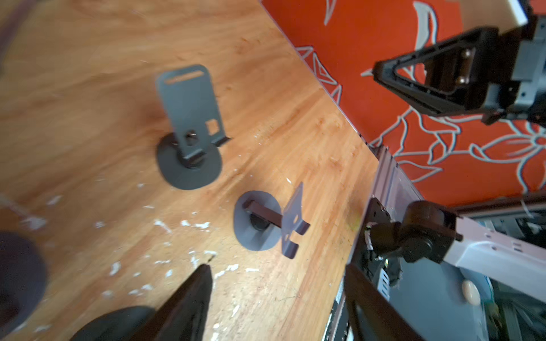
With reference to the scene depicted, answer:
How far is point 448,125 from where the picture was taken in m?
0.50

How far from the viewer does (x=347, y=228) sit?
0.39 meters

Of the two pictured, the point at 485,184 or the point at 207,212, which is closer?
the point at 207,212

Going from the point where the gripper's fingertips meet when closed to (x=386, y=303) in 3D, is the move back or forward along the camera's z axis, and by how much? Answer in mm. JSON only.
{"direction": "back", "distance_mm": 27}

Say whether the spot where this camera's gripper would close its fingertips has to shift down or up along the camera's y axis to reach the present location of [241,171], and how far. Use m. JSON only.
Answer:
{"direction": "up", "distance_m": 0.041}

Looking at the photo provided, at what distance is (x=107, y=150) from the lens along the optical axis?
0.22m

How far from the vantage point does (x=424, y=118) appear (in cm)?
52.1

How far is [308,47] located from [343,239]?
507 millimetres

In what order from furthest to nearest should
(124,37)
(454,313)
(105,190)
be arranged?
1. (454,313)
2. (124,37)
3. (105,190)

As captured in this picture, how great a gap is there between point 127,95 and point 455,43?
15.06 inches

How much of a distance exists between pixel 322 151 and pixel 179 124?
0.31m

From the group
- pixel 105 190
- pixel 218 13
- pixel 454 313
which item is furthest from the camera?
pixel 454 313

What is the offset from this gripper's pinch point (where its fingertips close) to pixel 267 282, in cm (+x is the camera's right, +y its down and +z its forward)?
(-1.2, 10.3, 17.2)

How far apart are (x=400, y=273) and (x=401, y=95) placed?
402 millimetres

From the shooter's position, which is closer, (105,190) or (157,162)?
(105,190)

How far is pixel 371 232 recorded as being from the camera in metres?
0.40

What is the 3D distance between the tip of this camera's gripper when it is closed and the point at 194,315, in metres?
0.04

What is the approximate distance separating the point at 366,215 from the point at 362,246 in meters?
0.07

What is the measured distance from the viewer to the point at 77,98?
22.0 cm

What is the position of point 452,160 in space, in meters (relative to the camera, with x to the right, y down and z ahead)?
(0.502, -0.011, 0.542)

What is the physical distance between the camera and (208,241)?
0.803ft

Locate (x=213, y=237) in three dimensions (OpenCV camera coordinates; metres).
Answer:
(-0.082, 0.089, 0.249)

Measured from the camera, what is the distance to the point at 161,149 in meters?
0.25

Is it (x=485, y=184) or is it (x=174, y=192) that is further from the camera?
(x=485, y=184)

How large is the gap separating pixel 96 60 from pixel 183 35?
140mm

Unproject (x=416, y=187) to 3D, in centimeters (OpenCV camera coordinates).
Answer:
(47.2, 7.0, 64.1)

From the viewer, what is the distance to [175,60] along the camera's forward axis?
306 millimetres
